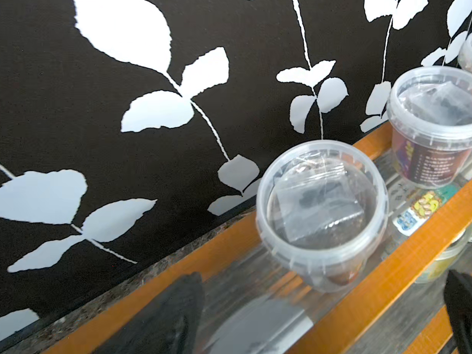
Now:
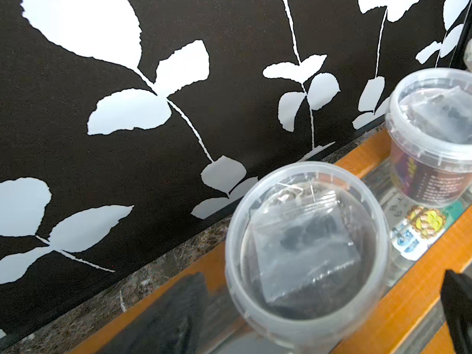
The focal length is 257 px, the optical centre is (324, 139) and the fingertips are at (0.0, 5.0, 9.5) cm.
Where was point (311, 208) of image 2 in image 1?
[324, 176]
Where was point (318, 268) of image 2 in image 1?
[329, 218]
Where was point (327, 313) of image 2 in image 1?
[336, 245]
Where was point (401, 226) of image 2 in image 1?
[401, 207]
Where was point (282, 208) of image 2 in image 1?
[300, 176]
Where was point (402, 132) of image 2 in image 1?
[400, 118]
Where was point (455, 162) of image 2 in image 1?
[444, 141]
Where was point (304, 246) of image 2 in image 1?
[318, 204]
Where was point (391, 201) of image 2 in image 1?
[393, 186]
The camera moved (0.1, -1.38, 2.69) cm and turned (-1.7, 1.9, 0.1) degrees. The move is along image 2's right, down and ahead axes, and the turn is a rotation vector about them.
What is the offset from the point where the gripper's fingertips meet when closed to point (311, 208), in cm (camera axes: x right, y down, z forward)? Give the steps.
In image 1: (324, 176)
Lens distortion: small
With the camera's turn undone = (324, 176) rotated by (1.7, -1.9, -0.1) degrees = (316, 168)
Shift in y = 168 - 208 = -40 px
Pixels from centre = 168 - 139 = 29 px
Depth = (focal length * move down - pixels from centre * move ahead) / shift = (257 * (-1.38) - 29 * 2.69) / (-40) = (-354.66 - 78.01) / (-40) = -432.67 / (-40) = 10.8 cm
Right of the camera: about -0.5 cm
Down from the camera: about 2.7 cm
From the fingertips = (right, down, depth) - fingertips = (-0.5, 2.7, 10.8) - (0.0, 5.0, 9.5) = (-0.5, -2.3, 1.3) cm
Would closing now pinch that exact spot? no
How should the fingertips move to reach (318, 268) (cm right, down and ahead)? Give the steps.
In image 1: (329, 218)
Lens distortion: small
With the camera's turn undone = (329, 218) rotated by (1.7, -1.9, -0.1) degrees = (321, 210)
Shift in y = 210 - 268 = -58 px
Pixels from centre = 210 - 139 = 71 px
Depth = (focal length * move down - pixels from centre * move ahead) / shift = (257 * (-1.38) - 71 * 2.69) / (-58) = (-354.66 - 190.99) / (-58) = -545.65 / (-58) = 9.4 cm
Right of the camera: about -0.2 cm
Down from the camera: about 4.4 cm
From the fingertips = (right, down, depth) - fingertips = (-0.2, 4.4, 9.4) - (0.0, 5.0, 9.5) = (-0.2, -0.6, -0.1) cm
Would closing now pinch that exact spot? yes
